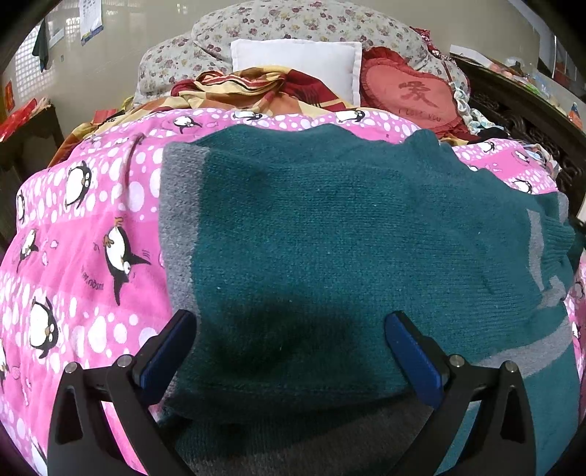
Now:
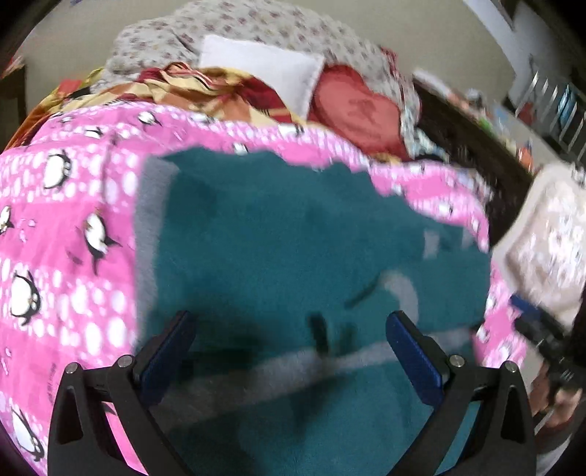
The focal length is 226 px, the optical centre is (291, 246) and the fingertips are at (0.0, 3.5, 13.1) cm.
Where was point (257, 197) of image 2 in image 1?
[329, 172]
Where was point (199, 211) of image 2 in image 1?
[249, 199]
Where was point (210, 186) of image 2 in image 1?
[262, 166]
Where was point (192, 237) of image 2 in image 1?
[240, 231]
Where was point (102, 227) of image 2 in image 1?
[123, 240]
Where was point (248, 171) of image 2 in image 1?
[311, 146]
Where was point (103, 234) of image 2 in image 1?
[124, 249]
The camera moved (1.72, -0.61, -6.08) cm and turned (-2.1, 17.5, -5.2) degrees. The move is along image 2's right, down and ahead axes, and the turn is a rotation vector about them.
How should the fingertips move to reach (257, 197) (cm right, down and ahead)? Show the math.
In image 1: (329, 172)
Lens distortion: small
Corrected for the turn = (329, 172) rotated by (2.1, -17.5, 5.2) degrees = (267, 164)
Shift in y = 164 - 197 = -33 px
Pixels from centre = 164 - 246 = -82 px
Depth = (focal length * move down - pixels from centre * move ahead) / shift = (226 * (-0.61) - (-82) * (-6.08)) / (-33) = (-137.86 - 498.56) / (-33) = -636.42 / (-33) = 19.3 cm
Right of the camera = (x - centre x) * depth / focal length = (257 - 291) * 19.3 / 226 = -2.9 cm
Down from the camera = (y - centre y) * depth / focal length = (197 - 246) * 19.3 / 226 = -4.2 cm
Offset = (right, down, depth) - fingertips = (-2.9, -4.2, 19.3) - (0.0, 3.5, 13.1) = (-2.9, -7.7, 6.2) cm
If I closed now, would that point be between the fingertips? no
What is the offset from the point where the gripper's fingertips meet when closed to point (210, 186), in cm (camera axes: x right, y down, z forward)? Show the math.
In image 1: (262, 166)
Lens distortion: small
Corrected for the turn = (262, 166) rotated by (2.1, -17.5, 5.2) degrees = (195, 143)
Shift in y = 143 - 186 = -43 px
Pixels from centre = 143 - 246 = -103 px
Depth = (focal length * move down - pixels from centre * move ahead) / shift = (226 * (-0.61) - (-103) * (-6.08)) / (-43) = (-137.86 - 626.24) / (-43) = -764.1 / (-43) = 17.8 cm
Right of the camera: about -6.8 cm
Down from the camera: about -5.1 cm
Offset = (right, down, depth) - fingertips = (-6.8, -5.1, 17.8) - (0.0, 3.5, 13.1) = (-6.8, -8.6, 4.7) cm
If I closed now, would that point be between the fingertips? no
